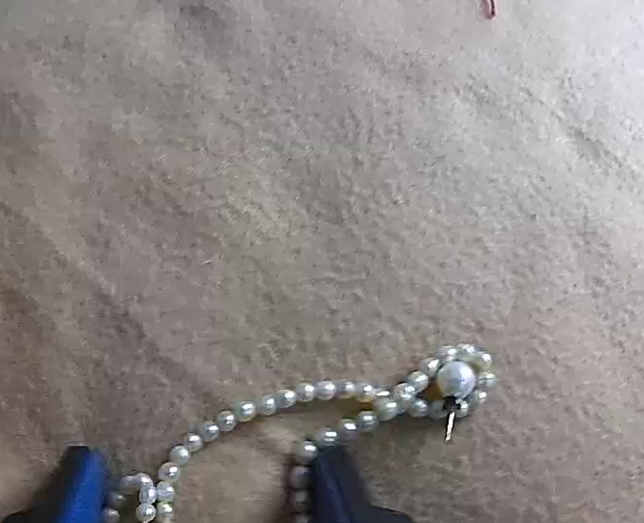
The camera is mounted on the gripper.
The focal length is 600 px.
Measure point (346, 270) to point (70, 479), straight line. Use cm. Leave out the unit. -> 7.5
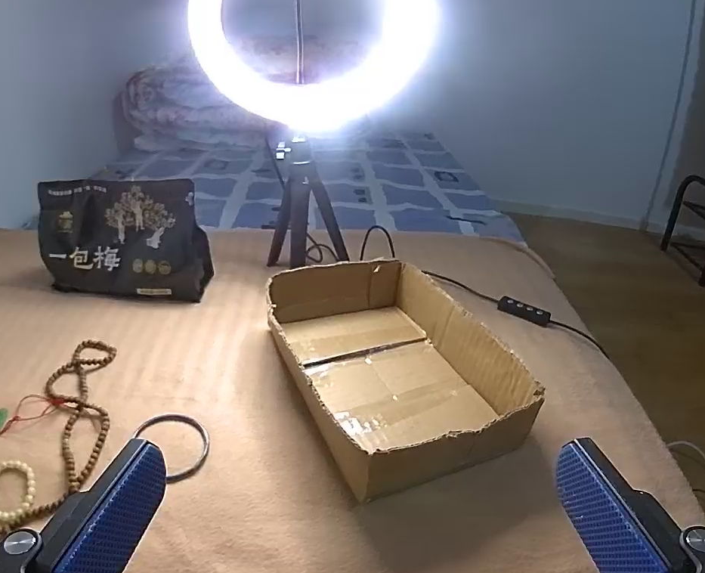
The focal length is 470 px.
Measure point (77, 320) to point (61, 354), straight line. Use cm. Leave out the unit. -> 6.5
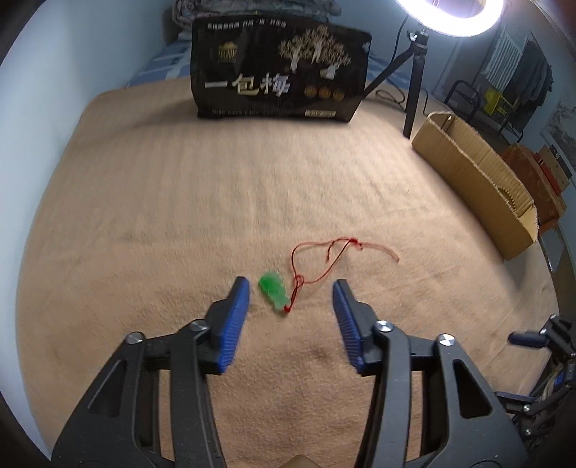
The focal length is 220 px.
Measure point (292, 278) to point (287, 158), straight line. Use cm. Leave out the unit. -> 13.6
